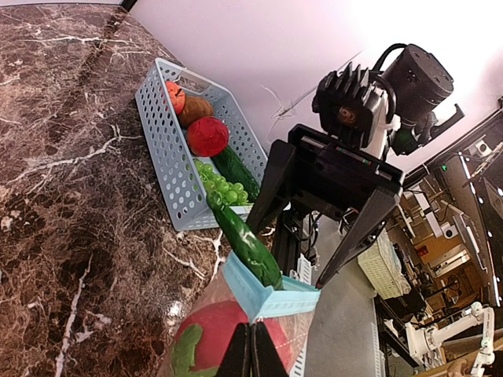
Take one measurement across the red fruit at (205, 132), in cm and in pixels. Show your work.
Real size ≈ 6.8 cm
Edge pixels: (199, 119), (216, 154)
Apparent size = √((216 − 199)² + (154 − 119)²) = 39 px
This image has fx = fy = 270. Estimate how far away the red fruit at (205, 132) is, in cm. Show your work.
Depth = focal length × real size ÷ apparent size = 270 × 6.8 ÷ 39 = 47.1 cm
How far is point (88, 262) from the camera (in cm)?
23.9
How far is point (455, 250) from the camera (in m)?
3.512
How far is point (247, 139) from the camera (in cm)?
52.2
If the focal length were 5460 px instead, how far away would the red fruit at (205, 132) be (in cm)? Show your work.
Depth = focal length × real size ÷ apparent size = 5460 × 6.8 ÷ 39 = 952.0 cm
